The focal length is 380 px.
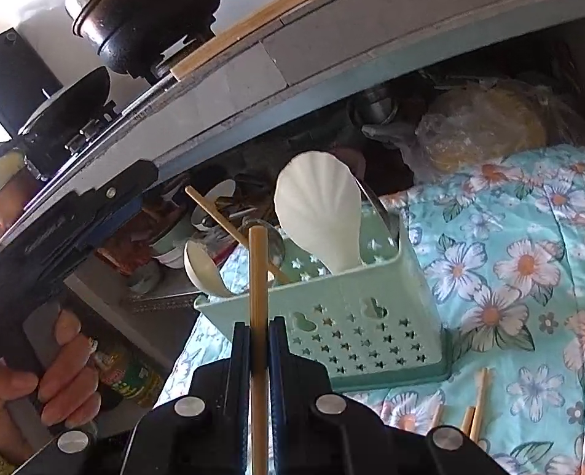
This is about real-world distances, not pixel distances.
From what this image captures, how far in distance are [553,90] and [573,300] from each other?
433mm

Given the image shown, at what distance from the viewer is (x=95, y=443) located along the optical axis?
0.064 metres

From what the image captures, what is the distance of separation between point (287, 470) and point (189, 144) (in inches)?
17.71

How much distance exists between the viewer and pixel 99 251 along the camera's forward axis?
108.5 cm

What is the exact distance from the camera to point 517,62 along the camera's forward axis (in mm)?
553

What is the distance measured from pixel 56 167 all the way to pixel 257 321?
970 millimetres

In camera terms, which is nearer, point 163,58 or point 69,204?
point 69,204

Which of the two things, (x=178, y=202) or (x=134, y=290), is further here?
(x=178, y=202)

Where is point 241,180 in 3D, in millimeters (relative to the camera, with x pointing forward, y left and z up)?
(915, 123, 139)

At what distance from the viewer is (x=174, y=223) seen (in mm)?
948

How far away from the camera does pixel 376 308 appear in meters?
0.262

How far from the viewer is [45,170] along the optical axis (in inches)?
38.38

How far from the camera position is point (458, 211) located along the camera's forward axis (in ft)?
1.377

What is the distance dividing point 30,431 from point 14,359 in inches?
1.82

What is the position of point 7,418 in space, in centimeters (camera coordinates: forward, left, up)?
(16.0, 16.9, -11.1)

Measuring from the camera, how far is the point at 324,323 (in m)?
0.287

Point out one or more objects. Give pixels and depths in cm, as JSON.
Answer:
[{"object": "white scalloped spoon", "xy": [315, 209], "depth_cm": 28.0}]

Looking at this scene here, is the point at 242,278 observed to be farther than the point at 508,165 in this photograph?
Yes
